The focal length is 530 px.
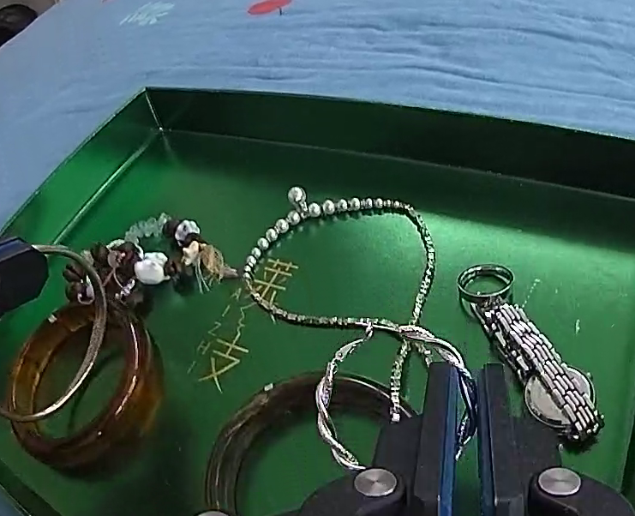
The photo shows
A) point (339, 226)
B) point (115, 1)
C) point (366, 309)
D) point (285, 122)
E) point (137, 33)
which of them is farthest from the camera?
point (115, 1)

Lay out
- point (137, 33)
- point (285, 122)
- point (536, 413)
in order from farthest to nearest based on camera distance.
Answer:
point (137, 33), point (285, 122), point (536, 413)

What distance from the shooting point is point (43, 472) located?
0.608 feet

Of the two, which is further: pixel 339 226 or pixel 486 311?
pixel 339 226

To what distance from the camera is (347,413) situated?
0.557ft

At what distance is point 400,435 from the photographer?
96 millimetres

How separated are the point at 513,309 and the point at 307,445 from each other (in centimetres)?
8.3

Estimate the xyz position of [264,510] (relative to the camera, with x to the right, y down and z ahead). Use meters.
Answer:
(-0.021, 0.080, 0.157)

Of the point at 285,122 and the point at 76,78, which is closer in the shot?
the point at 285,122

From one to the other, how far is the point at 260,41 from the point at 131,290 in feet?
0.854

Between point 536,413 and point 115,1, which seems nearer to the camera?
point 536,413

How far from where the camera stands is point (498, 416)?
0.308 feet

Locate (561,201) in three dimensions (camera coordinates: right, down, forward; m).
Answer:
(0.104, -0.025, 0.209)

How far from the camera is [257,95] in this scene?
10.60 inches

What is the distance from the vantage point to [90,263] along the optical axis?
22.8 cm

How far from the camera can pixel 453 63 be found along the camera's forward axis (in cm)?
32.4

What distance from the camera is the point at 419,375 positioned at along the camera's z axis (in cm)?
17.4

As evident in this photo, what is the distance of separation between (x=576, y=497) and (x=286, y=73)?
0.338 meters

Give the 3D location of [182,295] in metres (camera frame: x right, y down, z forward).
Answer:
(-0.060, 0.016, 0.227)

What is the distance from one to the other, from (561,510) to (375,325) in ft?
0.417

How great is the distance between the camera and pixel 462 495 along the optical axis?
14.1cm

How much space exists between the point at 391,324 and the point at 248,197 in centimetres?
10.9

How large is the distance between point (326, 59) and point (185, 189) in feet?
0.484
